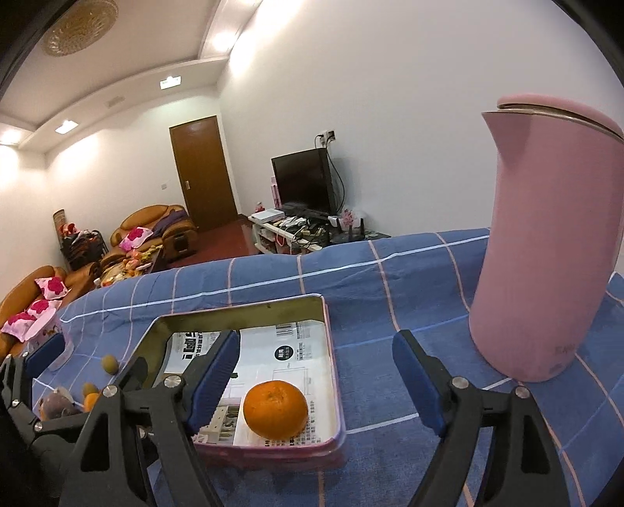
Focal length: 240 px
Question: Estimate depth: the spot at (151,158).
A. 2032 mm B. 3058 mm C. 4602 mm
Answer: B

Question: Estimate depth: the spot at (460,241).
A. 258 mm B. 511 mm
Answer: A

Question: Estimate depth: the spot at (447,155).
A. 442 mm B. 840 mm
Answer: B

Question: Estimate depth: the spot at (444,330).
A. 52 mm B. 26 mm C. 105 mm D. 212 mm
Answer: D

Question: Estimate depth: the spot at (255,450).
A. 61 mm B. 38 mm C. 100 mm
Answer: C

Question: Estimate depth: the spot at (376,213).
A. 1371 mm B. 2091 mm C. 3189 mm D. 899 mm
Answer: A

